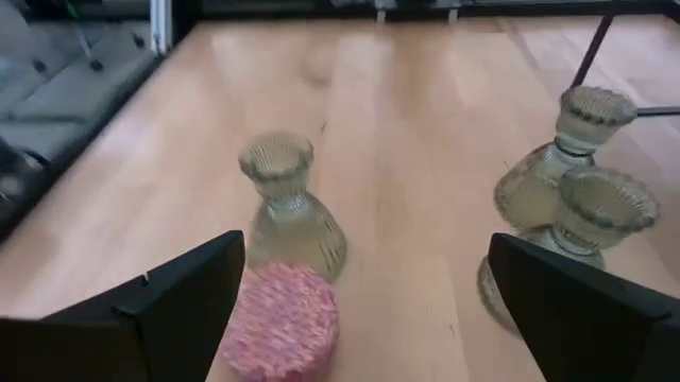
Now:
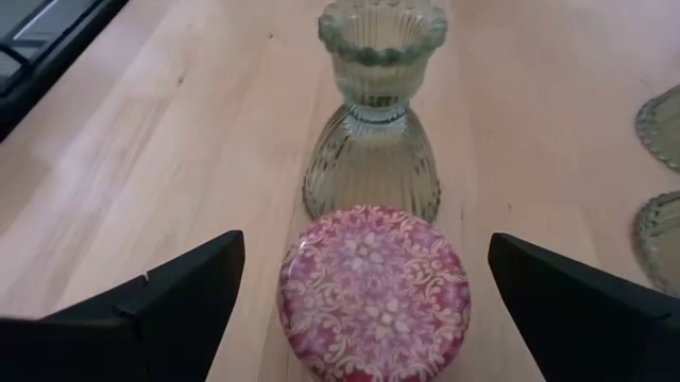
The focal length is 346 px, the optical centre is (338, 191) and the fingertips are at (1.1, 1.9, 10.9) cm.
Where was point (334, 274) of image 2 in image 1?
[252, 308]
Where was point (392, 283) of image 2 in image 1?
[288, 312]
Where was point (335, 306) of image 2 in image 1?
[250, 328]
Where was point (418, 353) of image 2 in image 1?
[298, 355]
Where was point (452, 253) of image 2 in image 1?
[329, 291]
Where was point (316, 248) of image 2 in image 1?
[243, 293]
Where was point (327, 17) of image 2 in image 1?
[243, 158]
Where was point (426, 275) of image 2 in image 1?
[310, 306]
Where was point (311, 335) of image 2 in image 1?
[233, 347]
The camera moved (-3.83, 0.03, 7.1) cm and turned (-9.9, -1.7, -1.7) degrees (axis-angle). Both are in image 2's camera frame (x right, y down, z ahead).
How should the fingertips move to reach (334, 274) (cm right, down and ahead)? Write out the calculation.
Same point in image 1: (252, 308)
Lens distortion: small
Corrected for the turn = (252, 308) rotated by (9.9, 1.7, 1.7) degrees = (264, 242)
Parallax in x = 264 - 334 = -70 px
Pixels from centre = 264 - 338 = -74 px
Depth = (focal length * move right - pixels from centre * move ahead) / parallax = (346 * (-3.83) - (-74) * 7.1) / (-70) = (-1325.18 - (-525.4)) / (-70) = -799.78 / (-70) = 11.4 cm
Right of the camera = (x - centre x) * depth / focal length = (334 - 338) * 11.4 / 346 = -0.1 cm
Down from the camera = (y - centre y) * depth / focal length = (274 - 191) * 11.4 / 346 = 2.7 cm
From the fingertips = (right, down, depth) - fingertips = (-0.1, 2.7, 11.4) - (1.1, 1.9, 10.9) = (-1.2, 0.8, 0.5) cm
Between the fingers? maybe
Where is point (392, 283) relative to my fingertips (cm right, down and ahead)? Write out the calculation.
Same point in image 1: (288, 312)
Lens distortion: small
Corrected for the turn = (288, 312) rotated by (9.9, 1.7, 1.7) degrees = (298, 247)
Parallax in x = 298 - 392 = -94 px
Pixels from centre = 298 - 338 = -40 px
Depth = (focal length * move right - pixels from centre * move ahead) / parallax = (346 * (-3.83) - (-40) * 7.1) / (-94) = (-1325.18 - (-284)) / (-94) = -1041.18 / (-94) = 11.1 cm
Right of the camera = (x - centre x) * depth / focal length = (392 - 338) * 11.1 / 346 = 1.7 cm
Down from the camera = (y - centre y) * depth / focal length = (283 - 191) * 11.1 / 346 = 3.0 cm
From the fingertips = (right, down, depth) - fingertips = (1.7, 3.0, 11.1) - (1.1, 1.9, 10.9) = (0.6, 1.1, 0.2) cm
Between the fingers? maybe
